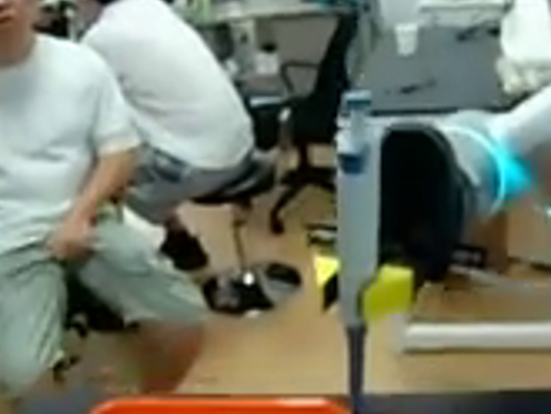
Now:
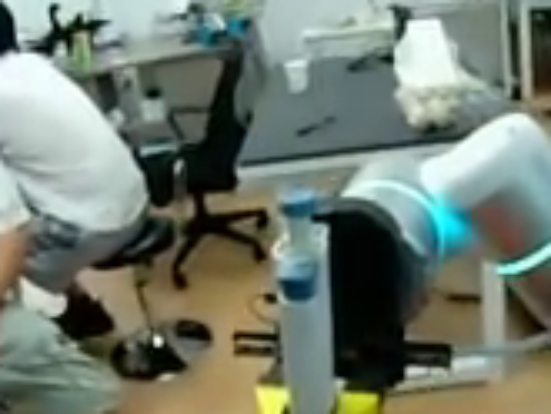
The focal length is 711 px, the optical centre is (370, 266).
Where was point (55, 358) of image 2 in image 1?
[151, 270]
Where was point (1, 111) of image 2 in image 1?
[119, 49]
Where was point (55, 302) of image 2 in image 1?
[154, 231]
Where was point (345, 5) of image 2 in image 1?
out of view
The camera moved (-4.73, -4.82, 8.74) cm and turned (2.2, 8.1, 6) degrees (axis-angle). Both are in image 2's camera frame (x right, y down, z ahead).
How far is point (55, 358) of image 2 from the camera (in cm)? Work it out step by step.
Match in image 1: (151, 270)
Lens distortion: too large to triangulate
Depth by eye: about 137.3 cm
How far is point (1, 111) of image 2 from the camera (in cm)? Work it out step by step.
Match in image 1: (119, 49)
Lens distortion: too large to triangulate
Depth by eye: about 183.3 cm
